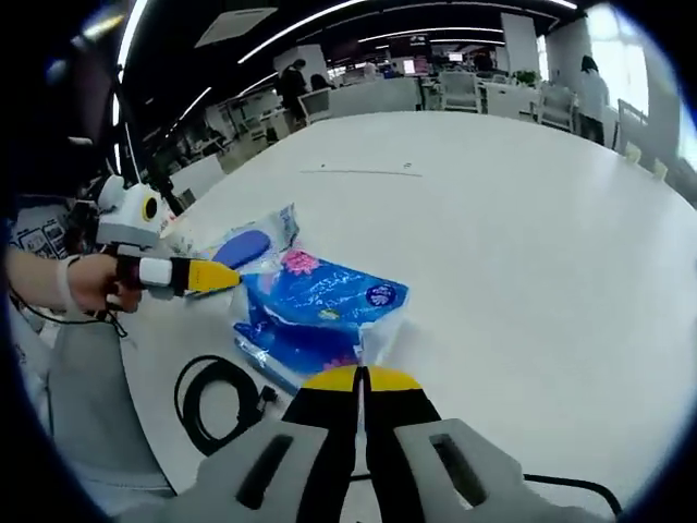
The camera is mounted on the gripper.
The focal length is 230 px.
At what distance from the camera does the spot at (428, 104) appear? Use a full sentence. The spot at (428, 104) has a depth from the camera of 257.9 cm.
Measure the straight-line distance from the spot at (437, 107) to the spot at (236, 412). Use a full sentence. The straight-line distance between the spot at (437, 107) and the spot at (236, 412) is 348.6 cm.
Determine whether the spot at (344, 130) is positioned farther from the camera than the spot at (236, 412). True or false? true
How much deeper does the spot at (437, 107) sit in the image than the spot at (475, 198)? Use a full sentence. Seen from the camera, the spot at (437, 107) lies further off than the spot at (475, 198) by about 220.4 cm.
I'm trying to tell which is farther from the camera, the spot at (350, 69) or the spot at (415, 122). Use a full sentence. Comparing the spot at (415, 122) and the spot at (350, 69), the more distant object is the spot at (350, 69).
